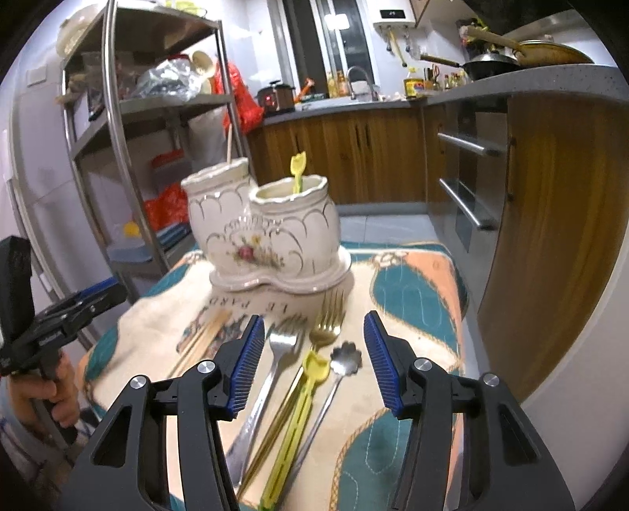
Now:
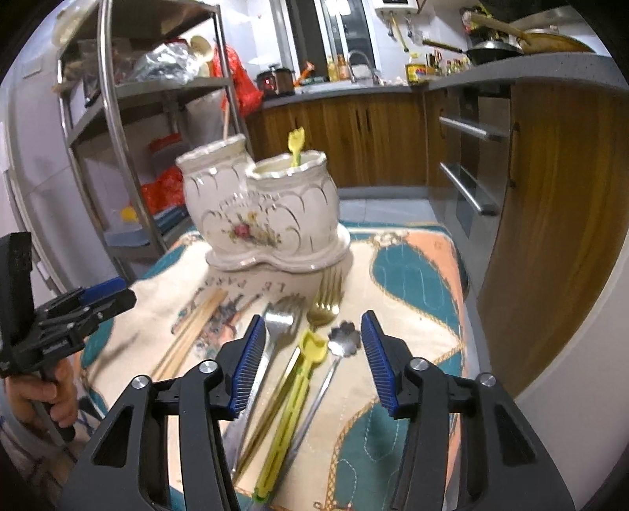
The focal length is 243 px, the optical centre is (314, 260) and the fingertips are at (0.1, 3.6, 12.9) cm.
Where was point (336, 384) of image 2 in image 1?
[338, 401]
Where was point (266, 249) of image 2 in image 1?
[269, 271]
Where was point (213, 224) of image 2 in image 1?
[217, 246]
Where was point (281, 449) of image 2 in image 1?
[285, 463]
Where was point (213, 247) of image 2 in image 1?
[217, 267]
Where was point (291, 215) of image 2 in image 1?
[294, 239]
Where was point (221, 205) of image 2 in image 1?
[226, 228]
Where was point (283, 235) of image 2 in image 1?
[286, 258]
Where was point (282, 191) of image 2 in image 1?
[285, 216]
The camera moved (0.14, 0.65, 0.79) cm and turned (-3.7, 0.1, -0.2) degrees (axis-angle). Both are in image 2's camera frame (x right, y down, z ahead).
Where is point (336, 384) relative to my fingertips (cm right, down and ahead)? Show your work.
Match in image 1: (338, 401)
Lens distortion: too large to triangulate
Depth ~ 15.6 cm
Right of the camera ~ 1.5 cm
Down from the camera ~ 8.8 cm
From the fingertips = (right, down, depth) - fingertips = (1.5, 8.8, 15.6) - (0.1, 3.6, 12.9) = (1.4, 5.2, 2.7) cm
Between the fingers? no
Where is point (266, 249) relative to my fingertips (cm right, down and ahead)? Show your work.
Match in image 1: (269, 271)
Lens distortion: small
With the camera's turn undone = (269, 271) rotated by (3.7, -0.1, 0.2) degrees = (269, 255)
Parallax in y = 255 - 249 = 6 px, too small to triangulate
Depth ~ 25.7 cm
Right of the camera = (x - centre x) * depth / focal length = (266 - 314) * 25.7 / 243 = -5.1 cm
Down from the camera = (y - centre y) * depth / focal length = (249 - 260) * 25.7 / 243 = -1.2 cm
From the fingertips = (right, down, depth) - fingertips = (-5.1, -1.2, 25.7) - (0.1, 3.6, 12.9) = (-5.2, -4.8, 12.8) cm
Between the fingers? no
